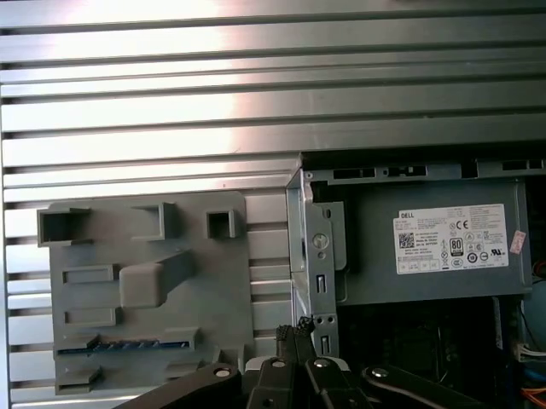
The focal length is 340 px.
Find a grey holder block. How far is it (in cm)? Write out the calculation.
Pixel: (60, 225)
Edge pixels: (38, 228), (83, 226)
Size in pixels = √((83 - 38)² + (228 - 226)²) = 45 px
Actual size ≈ 4.5 cm
Distance = focal length · actual size / size in pixels = 340 · 4.5 / 45 = 34.0 cm
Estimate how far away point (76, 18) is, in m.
0.385
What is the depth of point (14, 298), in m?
0.374
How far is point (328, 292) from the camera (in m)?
0.210
